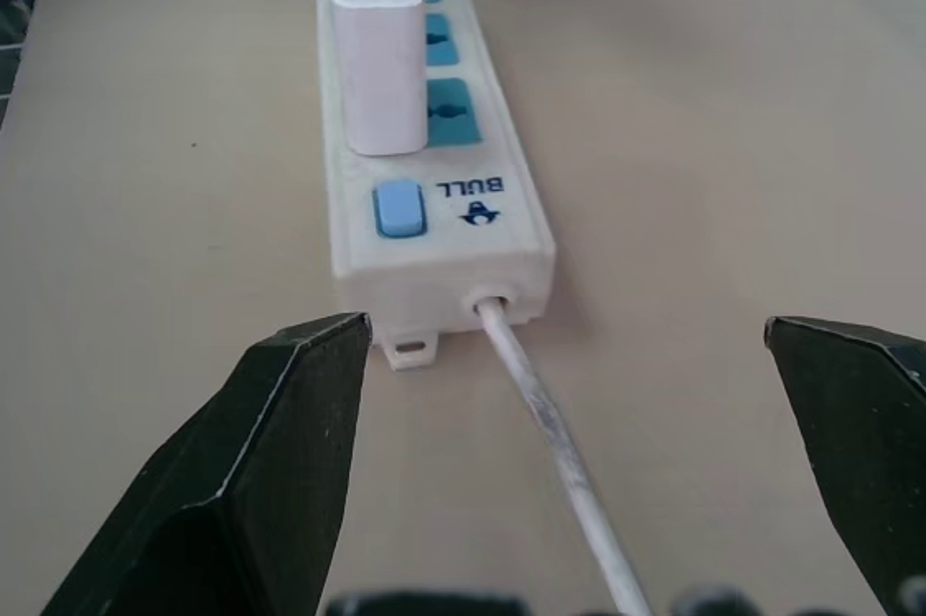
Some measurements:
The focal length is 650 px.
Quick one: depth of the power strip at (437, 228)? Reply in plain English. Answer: The depth of the power strip at (437, 228) is 0.173 meters.
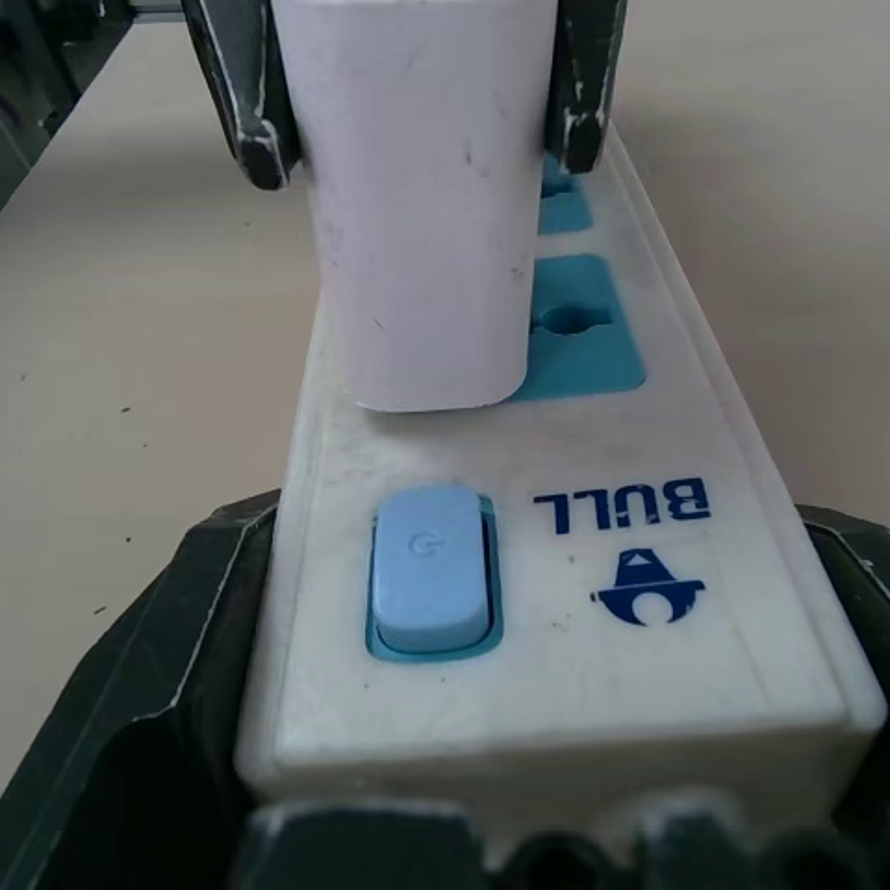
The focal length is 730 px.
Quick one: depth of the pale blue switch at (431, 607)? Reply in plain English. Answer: The depth of the pale blue switch at (431, 607) is 0.068 meters.
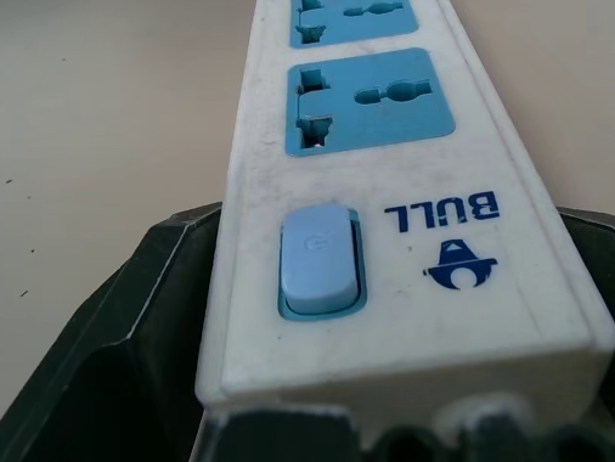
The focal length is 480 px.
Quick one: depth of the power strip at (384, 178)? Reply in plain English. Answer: The depth of the power strip at (384, 178) is 0.078 meters.
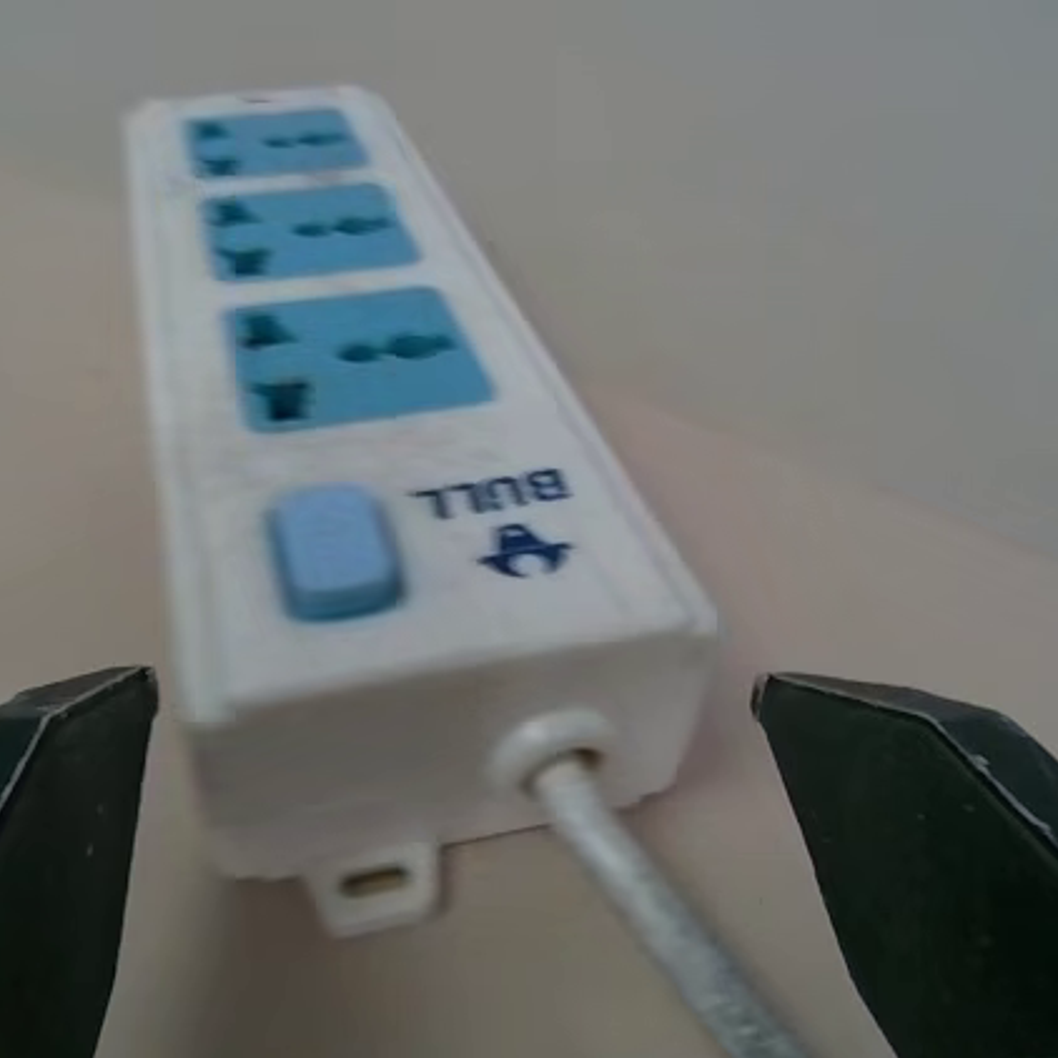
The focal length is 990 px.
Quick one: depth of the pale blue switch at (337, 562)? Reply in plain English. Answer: The depth of the pale blue switch at (337, 562) is 0.111 meters.
